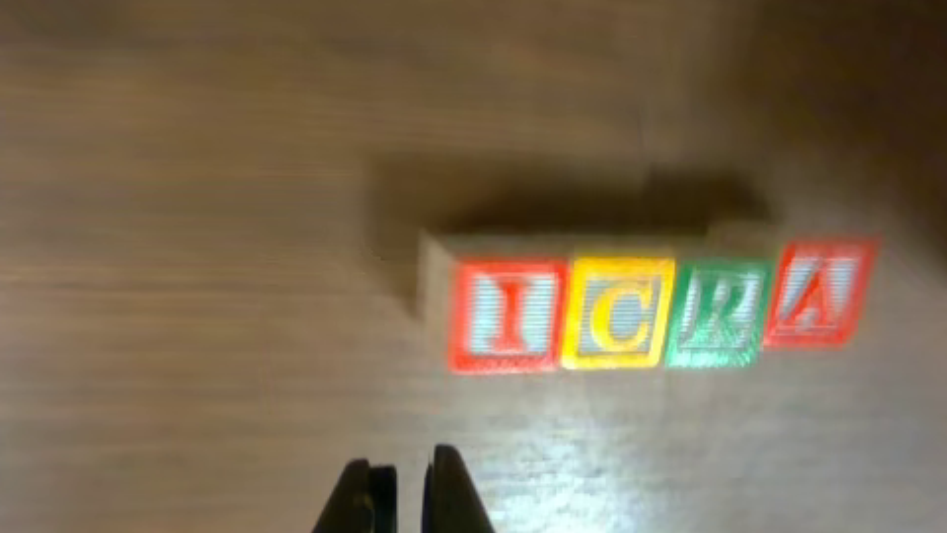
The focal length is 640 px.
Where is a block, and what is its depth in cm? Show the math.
Location: (825, 265)
Edge pixels: (810, 346), (830, 242)
Size in the image = √((830 - 810)² + (346 - 242)²) = 106 px
Actual size ≈ 3.0 cm
Depth = focal length · actual size / size in the image = 640 · 3.0 / 106 = 18.1 cm
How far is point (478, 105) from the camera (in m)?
0.18
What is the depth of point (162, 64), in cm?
15.9
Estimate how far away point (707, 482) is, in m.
0.23
